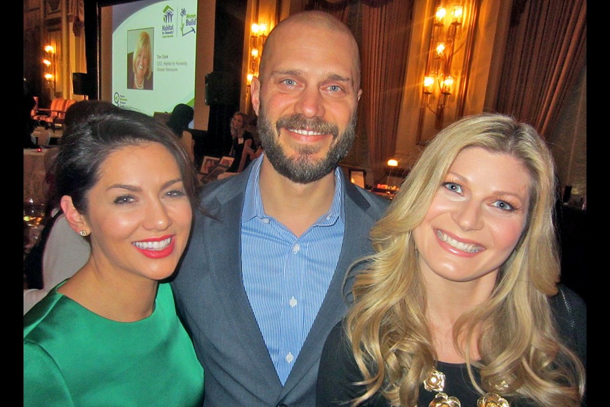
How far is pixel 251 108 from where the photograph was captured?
26.9 ft

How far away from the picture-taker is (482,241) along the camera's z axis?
3.97 feet

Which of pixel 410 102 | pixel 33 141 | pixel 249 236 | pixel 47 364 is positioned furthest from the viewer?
pixel 410 102

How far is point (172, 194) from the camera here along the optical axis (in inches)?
51.6

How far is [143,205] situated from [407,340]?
960mm

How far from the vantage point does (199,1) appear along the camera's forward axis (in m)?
7.02

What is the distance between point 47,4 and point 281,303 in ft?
41.7

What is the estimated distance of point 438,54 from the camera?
5.93 m

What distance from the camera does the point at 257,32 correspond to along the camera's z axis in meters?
7.99

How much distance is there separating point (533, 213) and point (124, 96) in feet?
23.5

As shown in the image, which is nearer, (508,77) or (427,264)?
(427,264)

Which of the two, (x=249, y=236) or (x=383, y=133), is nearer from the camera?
(x=249, y=236)

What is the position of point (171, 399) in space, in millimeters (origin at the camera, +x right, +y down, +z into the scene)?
(-451, 658, 1333)

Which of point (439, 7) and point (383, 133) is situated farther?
point (383, 133)

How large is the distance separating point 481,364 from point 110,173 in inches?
52.1

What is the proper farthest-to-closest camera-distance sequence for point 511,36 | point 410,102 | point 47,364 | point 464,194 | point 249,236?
point 410,102 → point 511,36 → point 249,236 → point 464,194 → point 47,364

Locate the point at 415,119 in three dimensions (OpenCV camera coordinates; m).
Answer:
(1.81, -1.39, 6.51)

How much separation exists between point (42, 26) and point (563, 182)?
505 inches

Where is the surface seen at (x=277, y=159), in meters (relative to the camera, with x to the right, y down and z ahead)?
(-0.11, -0.18, 1.61)

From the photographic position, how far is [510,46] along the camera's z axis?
17.7ft

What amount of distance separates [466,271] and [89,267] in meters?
1.21

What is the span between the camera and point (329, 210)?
1663 mm

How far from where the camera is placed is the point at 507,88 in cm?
549
